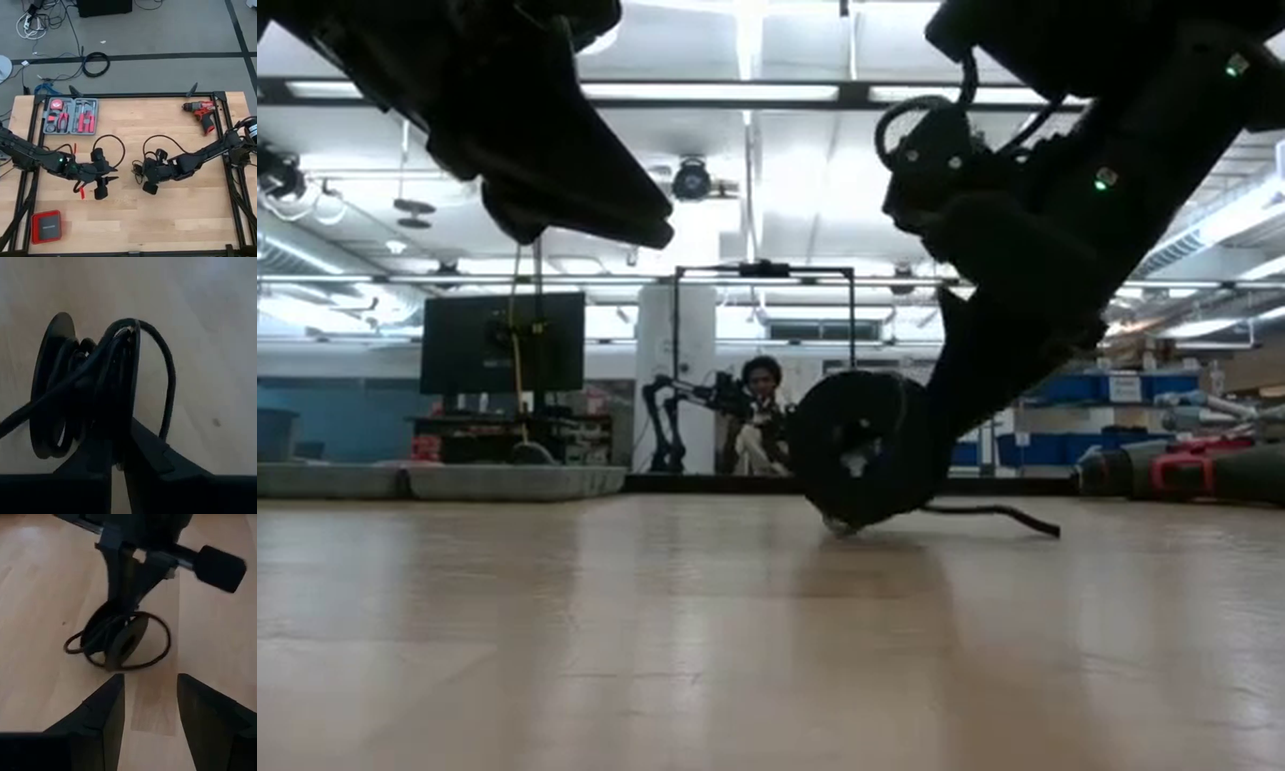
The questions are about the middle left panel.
Prompt: Based on this photo, what's the distance between point (103, 307) and point (241, 314)?
Options: 10.6 cm | 5.8 cm | 3.2 cm
Response: 10.6 cm

Prompt: Based on this photo, what's the distance between point (213, 279) and point (135, 342)?
Options: 7.3 cm | 13.1 cm
Response: 13.1 cm

Prompt: Based on this photo, what's the distance between point (27, 286) and point (92, 327)?
Options: 5.9 cm | 4.1 cm
Response: 5.9 cm

Prompt: What's the z-distance of point (92, 327) from the camera?
Options: 16.3 cm | 28.7 cm
Response: 16.3 cm

Prompt: Which of point (103, 307) or point (213, 279) is the shorter distance from the camera?
Options: point (103, 307) | point (213, 279)
Response: point (103, 307)

Prompt: Camera distance of point (27, 286)?
Options: 7.5 cm | 16.4 cm
Response: 16.4 cm

Prompt: Which is closer to where the photo was taken from, point (208, 393) or point (135, 342)?
Options: point (208, 393) | point (135, 342)
Response: point (135, 342)

Prompt: I want to know how far point (241, 314) is from the camera.
Options: 19.1 cm | 9.1 cm
Response: 19.1 cm

